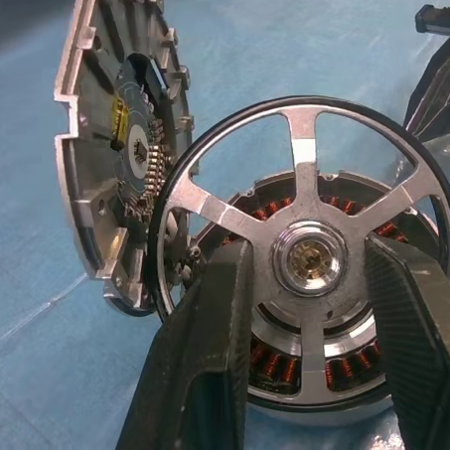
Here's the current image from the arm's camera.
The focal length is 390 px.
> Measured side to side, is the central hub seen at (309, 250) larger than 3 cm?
no
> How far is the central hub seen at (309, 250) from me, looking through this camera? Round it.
10 cm
